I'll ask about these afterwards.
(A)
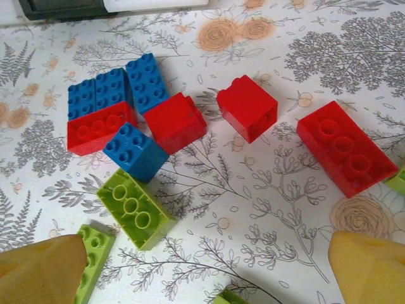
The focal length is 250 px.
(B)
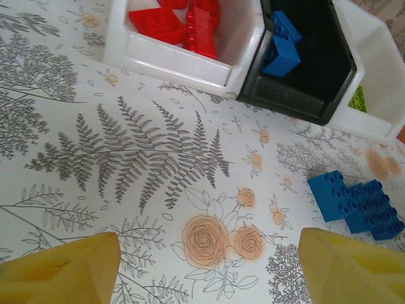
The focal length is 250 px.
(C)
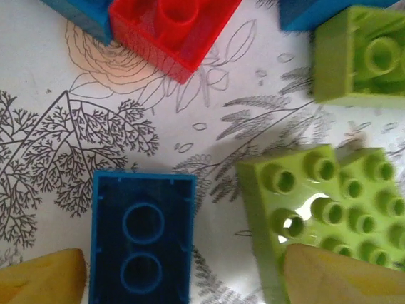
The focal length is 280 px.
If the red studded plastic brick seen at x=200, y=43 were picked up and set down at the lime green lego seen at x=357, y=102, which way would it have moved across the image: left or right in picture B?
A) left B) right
B
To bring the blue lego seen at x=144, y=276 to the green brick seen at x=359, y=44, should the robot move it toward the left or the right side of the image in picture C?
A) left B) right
B
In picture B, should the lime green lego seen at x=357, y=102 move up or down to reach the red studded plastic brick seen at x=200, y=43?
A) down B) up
B
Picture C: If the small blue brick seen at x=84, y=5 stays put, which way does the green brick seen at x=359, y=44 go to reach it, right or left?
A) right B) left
B
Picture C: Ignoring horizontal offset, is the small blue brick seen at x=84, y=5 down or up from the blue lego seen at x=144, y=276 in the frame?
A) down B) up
B
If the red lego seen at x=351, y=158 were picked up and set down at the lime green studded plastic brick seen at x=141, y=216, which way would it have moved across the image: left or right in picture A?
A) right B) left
B
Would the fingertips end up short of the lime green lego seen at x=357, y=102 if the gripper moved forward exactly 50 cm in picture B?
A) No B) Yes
A
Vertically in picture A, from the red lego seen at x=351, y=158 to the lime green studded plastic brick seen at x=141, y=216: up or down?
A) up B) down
B
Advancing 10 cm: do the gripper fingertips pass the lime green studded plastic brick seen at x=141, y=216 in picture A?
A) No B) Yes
B
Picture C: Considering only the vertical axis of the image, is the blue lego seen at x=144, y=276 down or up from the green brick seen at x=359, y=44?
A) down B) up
A
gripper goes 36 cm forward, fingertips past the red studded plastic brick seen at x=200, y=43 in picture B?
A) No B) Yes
B
